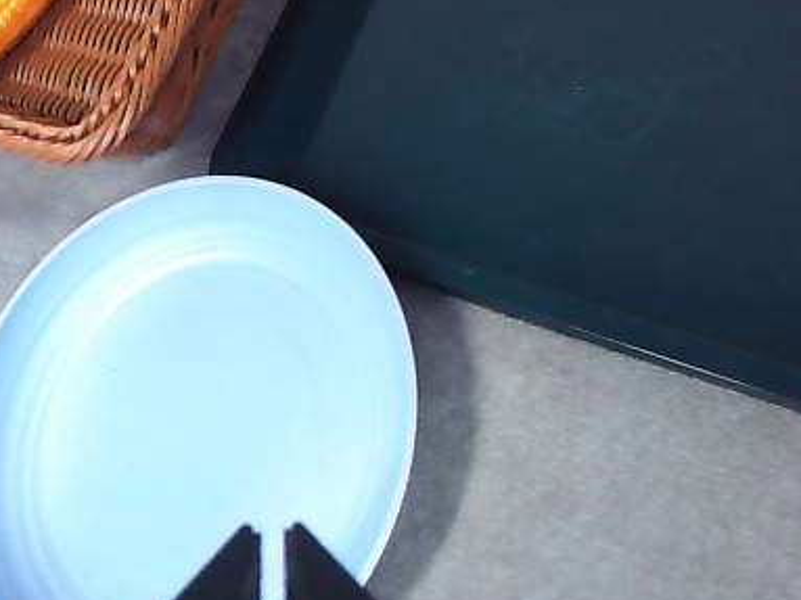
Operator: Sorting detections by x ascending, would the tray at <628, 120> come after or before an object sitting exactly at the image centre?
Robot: after
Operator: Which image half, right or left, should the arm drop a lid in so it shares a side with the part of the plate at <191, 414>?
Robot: left
